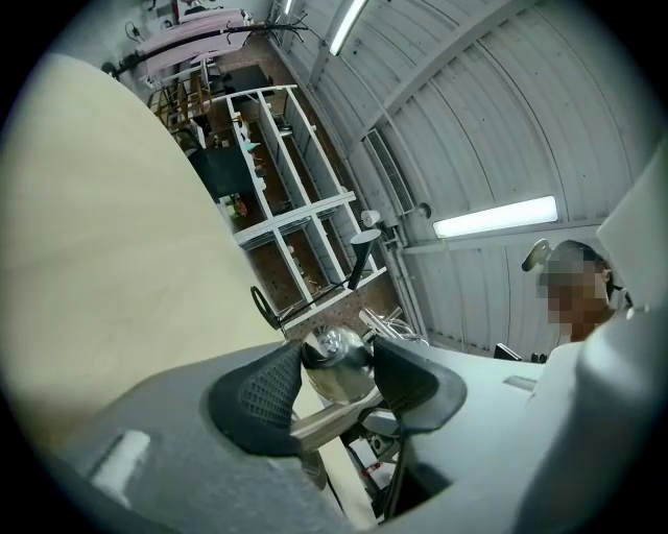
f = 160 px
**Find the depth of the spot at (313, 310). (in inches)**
Approximately 59.7 inches.

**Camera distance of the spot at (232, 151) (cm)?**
Approximately 104.6 centimetres.

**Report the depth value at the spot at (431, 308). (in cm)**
Approximately 256.2 centimetres.

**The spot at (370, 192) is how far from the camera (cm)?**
Approximately 225.2 centimetres.

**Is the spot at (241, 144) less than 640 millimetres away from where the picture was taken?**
Nope.

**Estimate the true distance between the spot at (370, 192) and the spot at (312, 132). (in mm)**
Approximately 1165 millimetres.

